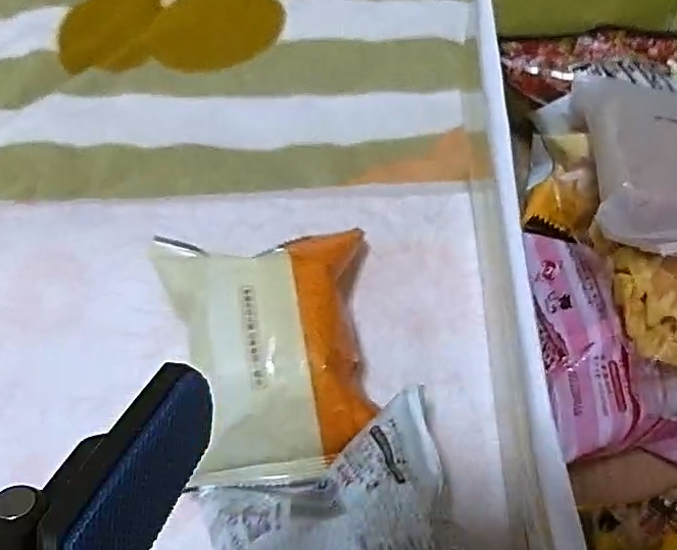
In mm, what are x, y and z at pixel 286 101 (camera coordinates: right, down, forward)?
(-52, -162, 581)

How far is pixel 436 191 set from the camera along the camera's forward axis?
341 millimetres

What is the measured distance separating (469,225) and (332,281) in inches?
3.67

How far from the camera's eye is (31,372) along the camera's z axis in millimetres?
301

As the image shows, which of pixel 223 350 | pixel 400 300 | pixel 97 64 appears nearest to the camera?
pixel 223 350

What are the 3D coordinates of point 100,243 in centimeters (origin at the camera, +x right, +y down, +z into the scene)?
(-13.2, -1.4, 32.9)

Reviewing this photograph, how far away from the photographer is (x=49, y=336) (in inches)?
12.13

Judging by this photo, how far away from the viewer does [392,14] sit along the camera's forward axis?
62.9cm

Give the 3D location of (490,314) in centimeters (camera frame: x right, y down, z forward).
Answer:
(7.2, 1.9, 29.4)

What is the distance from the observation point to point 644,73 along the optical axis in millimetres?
273

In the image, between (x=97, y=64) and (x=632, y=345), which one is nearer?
(x=632, y=345)

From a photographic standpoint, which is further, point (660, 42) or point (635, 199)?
point (660, 42)

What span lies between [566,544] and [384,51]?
1.787 ft

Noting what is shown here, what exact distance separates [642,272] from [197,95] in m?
0.481

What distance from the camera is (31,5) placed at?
64.3 centimetres

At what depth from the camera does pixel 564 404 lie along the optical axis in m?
0.220

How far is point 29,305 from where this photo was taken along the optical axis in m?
0.315

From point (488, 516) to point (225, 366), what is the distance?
5.33 inches

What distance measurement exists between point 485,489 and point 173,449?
21.0cm

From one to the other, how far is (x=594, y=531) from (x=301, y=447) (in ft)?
0.385

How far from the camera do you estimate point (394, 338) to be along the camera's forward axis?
30.4 centimetres

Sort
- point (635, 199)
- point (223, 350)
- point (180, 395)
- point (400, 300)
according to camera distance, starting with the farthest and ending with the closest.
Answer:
point (400, 300), point (223, 350), point (635, 199), point (180, 395)

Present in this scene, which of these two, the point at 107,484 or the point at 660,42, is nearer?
the point at 107,484
